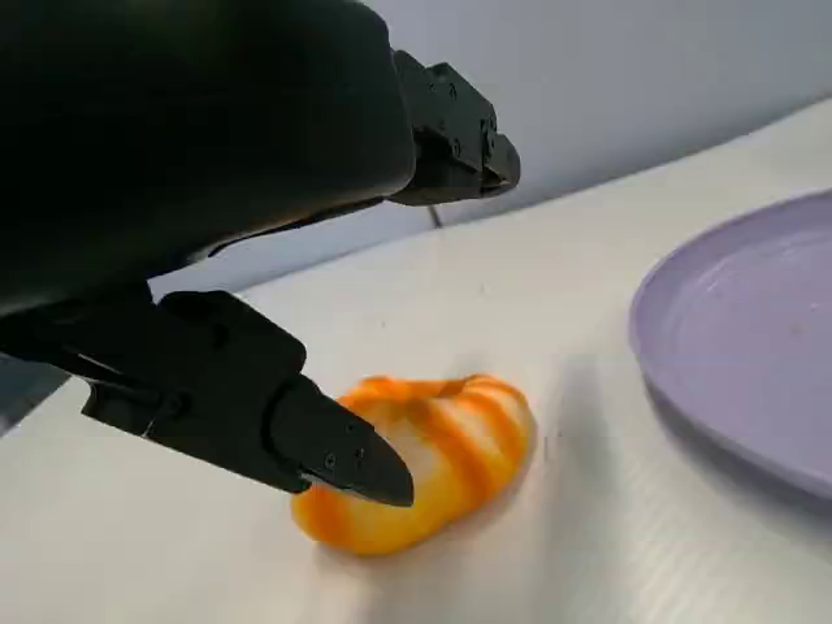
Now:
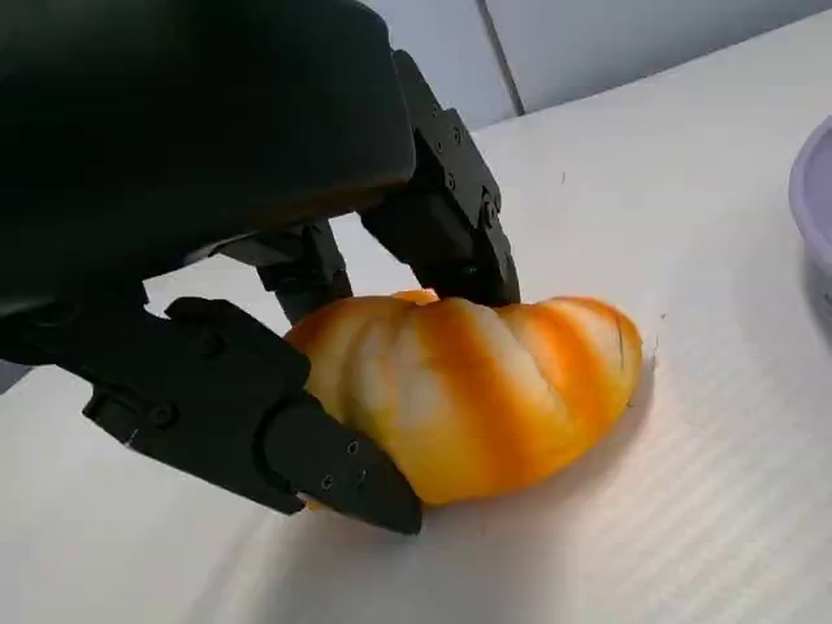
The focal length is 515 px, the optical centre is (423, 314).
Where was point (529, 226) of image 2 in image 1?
[462, 333]
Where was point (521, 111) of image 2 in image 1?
[440, 224]
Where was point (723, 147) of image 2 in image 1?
[592, 277]
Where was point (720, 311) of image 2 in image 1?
[597, 402]
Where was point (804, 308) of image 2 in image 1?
[643, 399]
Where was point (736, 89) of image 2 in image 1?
[598, 228]
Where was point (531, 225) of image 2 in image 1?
[463, 332]
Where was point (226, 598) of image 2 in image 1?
out of view
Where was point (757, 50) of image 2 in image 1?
[610, 195]
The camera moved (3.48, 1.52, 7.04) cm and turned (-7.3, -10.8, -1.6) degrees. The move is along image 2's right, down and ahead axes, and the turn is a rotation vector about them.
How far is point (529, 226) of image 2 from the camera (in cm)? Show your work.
Same point in image 1: (462, 333)
Lens distortion: small
With the camera's turn undone = (462, 333) rotated by (7.3, 10.8, 1.6) degrees = (563, 269)
Parallax in y = 269 − 226 = 43 px
Pixels from centre = 269 − 314 = -45 px
Depth = (focal length × move down − pixels from centre × move ahead) / parallax = (515 × 1.52 − (-45) × 7.04) / 43 = (782.8 − (-316.8)) / 43 = 1099.6 / 43 = 25.6 cm
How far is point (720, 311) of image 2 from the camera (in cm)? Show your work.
Same point in image 1: (597, 402)
Lens distortion: small
With the camera's turn undone = (597, 402) rotated by (7.3, 10.8, 1.6) degrees = (709, 347)
Parallax in y = 347 − 311 = 36 px
Pixels from centre = 347 − 314 = 33 px
Depth = (focal length × move down − pixels from centre × move ahead) / parallax = (515 × 1.52 − 33 × 7.04) / 36 = (782.8 − 232.32) / 36 = 550.48 / 36 = 15.3 cm
